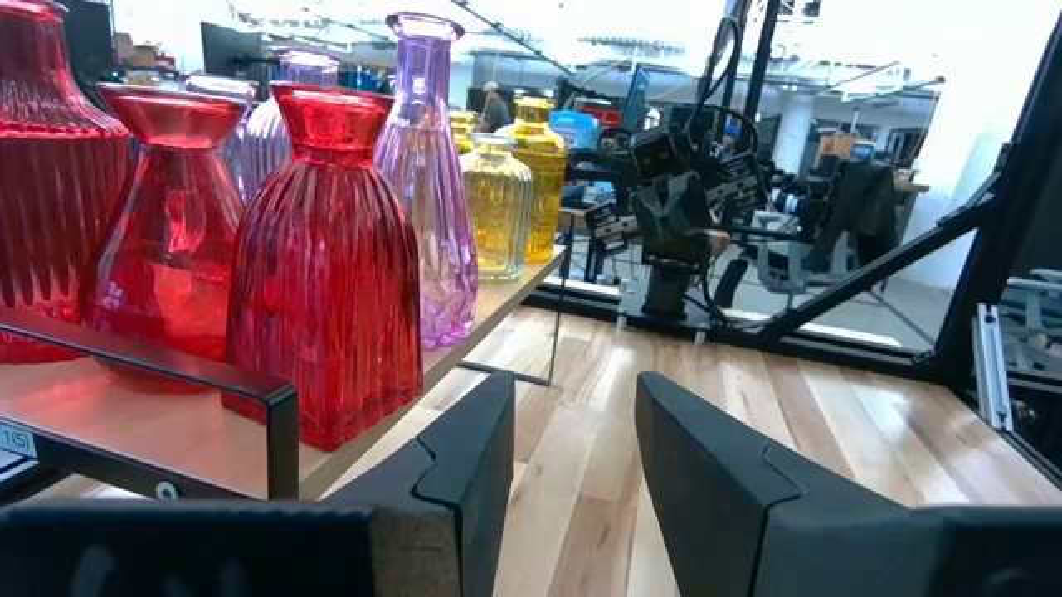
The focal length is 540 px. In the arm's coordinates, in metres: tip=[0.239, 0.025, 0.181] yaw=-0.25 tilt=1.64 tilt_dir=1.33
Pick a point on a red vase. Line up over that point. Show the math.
Red vase: pixel (326, 297)
Going straight down, the gripper lands: below the image
Offset right in the image ≈ -0.075 m
Offset up in the image ≈ 0.061 m
Image right, in the arm's axes = (cos(yaw), sin(yaw)) = (cos(-0.25), sin(-0.25)) = (0.969, -0.247)
Image up, in the arm's axes = (-sin(yaw), cos(yaw)) = (0.247, 0.969)
Move = offset right × image right + offset up × image up = -0.075 × (0.969, -0.247) + 0.061 × (0.247, 0.969) = (-0.058, 0.078) m
Goal = tip + move = (0.239, 0.025) + (-0.058, 0.078) = (0.181, 0.103) m
Distance to move = √((-0.058)² + 0.078²) = 0.097 m
Already lined up (within 0.02 m)? 0.097 ≥ 0.02, so no
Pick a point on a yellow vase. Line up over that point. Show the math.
Yellow vase: pixel (540, 150)
Going straight down, the gripper lands: below the image
Offset right in the image ≈ -0.012 m
Offset up in the image ≈ 0.316 m
Image right, in the arm's axes = (cos(yaw), sin(yaw)) = (cos(-0.25), sin(-0.25)) = (0.969, -0.247)
Image up, in the arm's axes = (-sin(yaw), cos(yaw)) = (0.247, 0.969)
Move = offset right × image right + offset up × image up = -0.012 × (0.969, -0.247) + 0.316 × (0.247, 0.969) = (0.066, 0.309) m
Goal = tip + move = (0.239, 0.025) + (0.066, 0.309) = (0.305, 0.334) m
Distance to move = √(0.066² + 0.309²) = 0.316 m
Already lined up (within 0.02 m)? 0.316 ≥ 0.02, so no
